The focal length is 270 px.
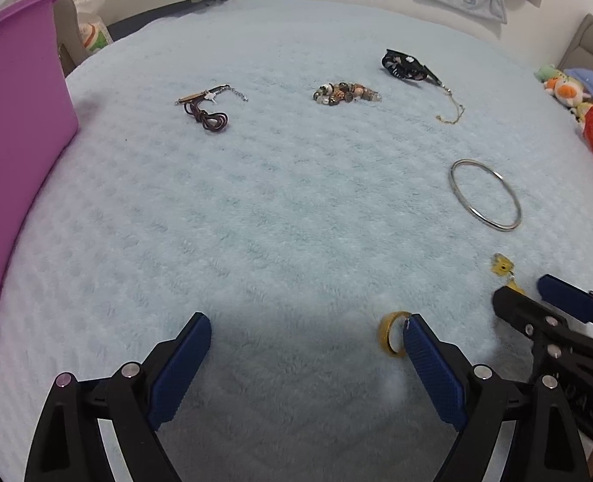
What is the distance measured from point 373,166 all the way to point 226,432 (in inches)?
6.88

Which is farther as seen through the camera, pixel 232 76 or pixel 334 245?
pixel 232 76

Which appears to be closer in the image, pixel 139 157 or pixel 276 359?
pixel 276 359

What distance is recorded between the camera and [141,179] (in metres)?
0.160

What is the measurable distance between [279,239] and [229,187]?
0.161 feet

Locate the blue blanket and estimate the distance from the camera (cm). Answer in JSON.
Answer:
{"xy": [265, 214], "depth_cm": 14.5}

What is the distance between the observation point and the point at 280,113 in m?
0.203

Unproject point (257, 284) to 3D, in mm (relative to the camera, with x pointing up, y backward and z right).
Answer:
(-21, -123, -19)

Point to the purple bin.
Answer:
(1, 170)

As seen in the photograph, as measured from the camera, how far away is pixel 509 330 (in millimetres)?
108

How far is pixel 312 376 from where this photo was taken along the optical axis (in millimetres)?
101

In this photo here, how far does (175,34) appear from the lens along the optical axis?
416mm

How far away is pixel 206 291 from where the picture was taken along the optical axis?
0.393ft

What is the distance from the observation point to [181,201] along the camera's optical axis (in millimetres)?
149

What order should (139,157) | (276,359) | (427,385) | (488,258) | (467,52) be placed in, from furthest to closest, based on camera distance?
(467,52)
(139,157)
(488,258)
(276,359)
(427,385)

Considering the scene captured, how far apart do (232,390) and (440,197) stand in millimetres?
167

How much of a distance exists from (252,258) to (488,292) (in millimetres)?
134

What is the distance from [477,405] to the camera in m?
0.050

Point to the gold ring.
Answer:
[391, 335]

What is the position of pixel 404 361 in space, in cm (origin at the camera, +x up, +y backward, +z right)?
(-5.4, -10.4, 4.8)
